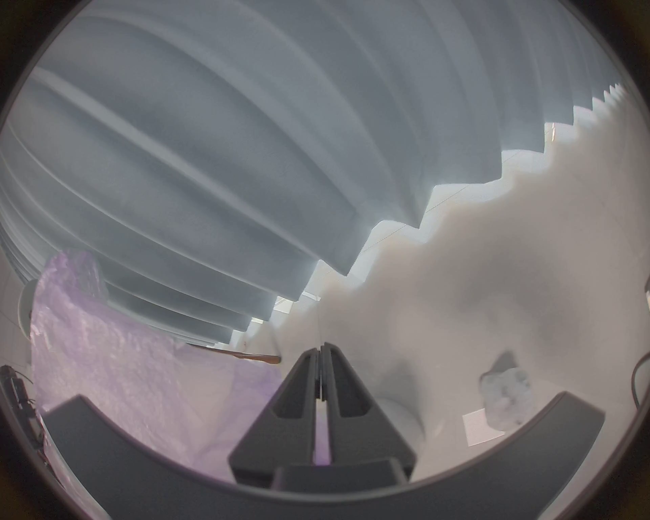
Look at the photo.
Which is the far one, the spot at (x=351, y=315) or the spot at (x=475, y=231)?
spot at (x=351, y=315)
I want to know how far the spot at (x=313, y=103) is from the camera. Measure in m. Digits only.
0.227
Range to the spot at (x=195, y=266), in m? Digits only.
0.436
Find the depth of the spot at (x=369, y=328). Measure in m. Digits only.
0.388
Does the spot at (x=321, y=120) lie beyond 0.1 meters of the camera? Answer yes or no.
yes
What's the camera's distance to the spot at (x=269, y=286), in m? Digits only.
0.474
